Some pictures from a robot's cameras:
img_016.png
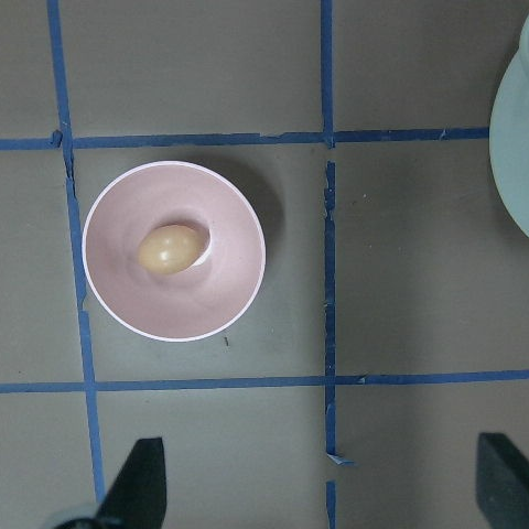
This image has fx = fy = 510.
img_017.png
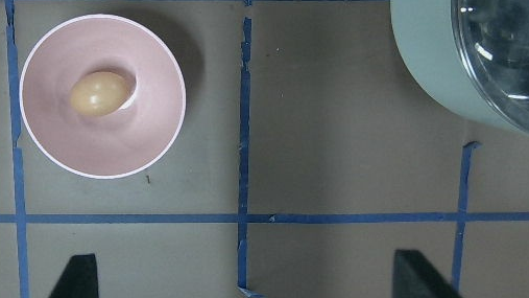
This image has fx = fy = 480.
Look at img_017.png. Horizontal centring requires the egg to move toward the right.
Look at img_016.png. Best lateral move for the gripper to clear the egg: right.
